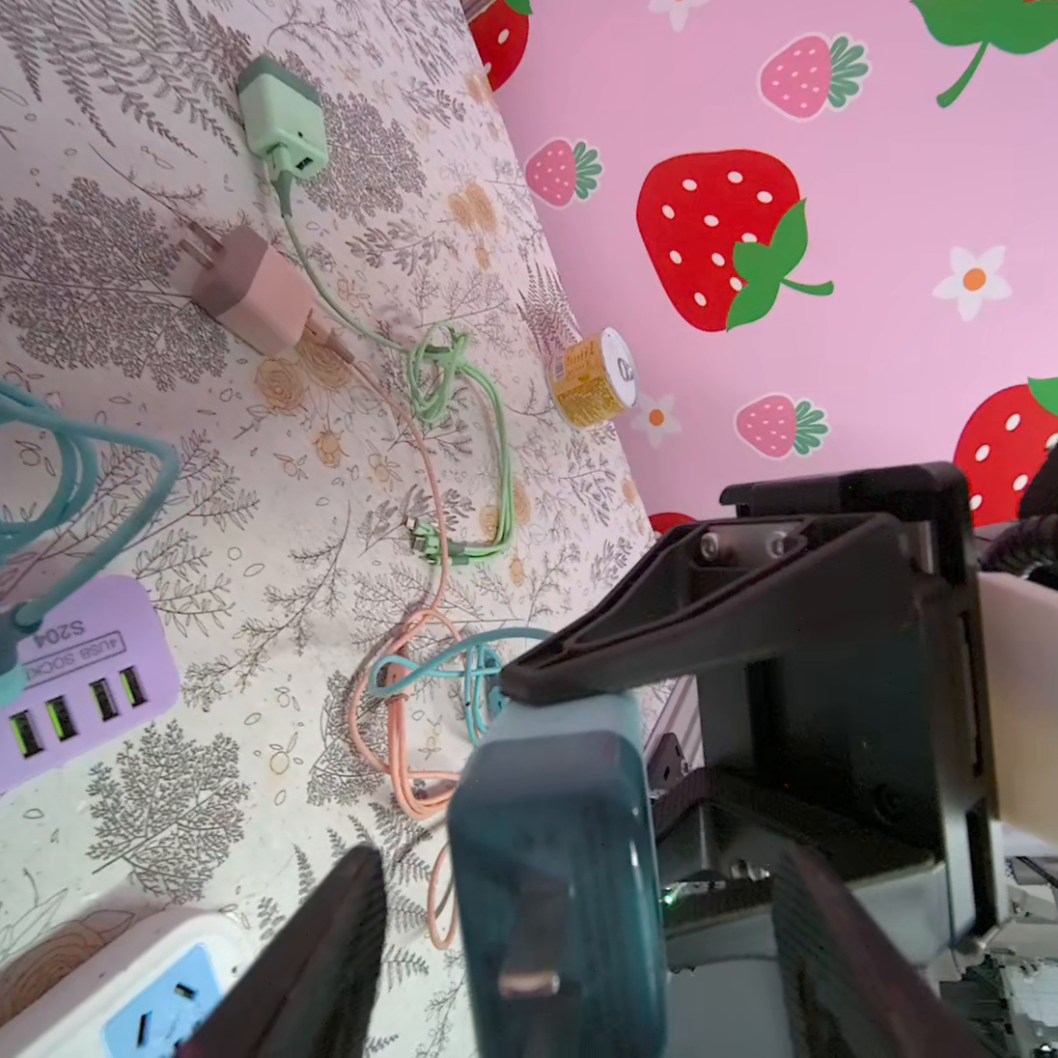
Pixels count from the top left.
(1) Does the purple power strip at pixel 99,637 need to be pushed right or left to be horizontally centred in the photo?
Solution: right
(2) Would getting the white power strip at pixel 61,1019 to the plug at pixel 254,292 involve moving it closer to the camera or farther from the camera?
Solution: farther
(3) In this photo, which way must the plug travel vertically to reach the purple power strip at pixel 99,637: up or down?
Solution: down
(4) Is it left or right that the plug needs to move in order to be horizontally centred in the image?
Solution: right
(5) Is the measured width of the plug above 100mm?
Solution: no
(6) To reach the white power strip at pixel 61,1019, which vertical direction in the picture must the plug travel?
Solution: down
